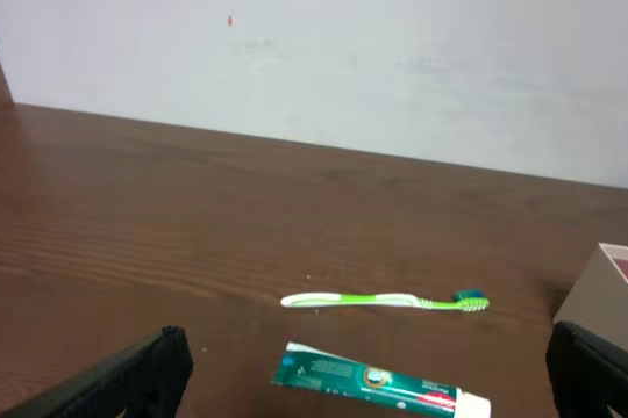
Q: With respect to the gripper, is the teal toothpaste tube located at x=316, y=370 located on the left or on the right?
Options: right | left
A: left
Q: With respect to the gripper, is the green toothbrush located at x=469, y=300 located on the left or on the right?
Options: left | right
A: right
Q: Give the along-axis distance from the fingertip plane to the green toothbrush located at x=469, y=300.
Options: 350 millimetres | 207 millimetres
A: 207 millimetres
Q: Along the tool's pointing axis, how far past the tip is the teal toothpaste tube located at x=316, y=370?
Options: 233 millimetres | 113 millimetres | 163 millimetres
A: 113 millimetres
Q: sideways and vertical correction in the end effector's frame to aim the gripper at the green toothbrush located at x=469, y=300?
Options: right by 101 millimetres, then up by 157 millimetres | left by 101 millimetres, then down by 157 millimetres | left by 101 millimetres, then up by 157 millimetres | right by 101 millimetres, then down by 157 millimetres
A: right by 101 millimetres, then down by 157 millimetres
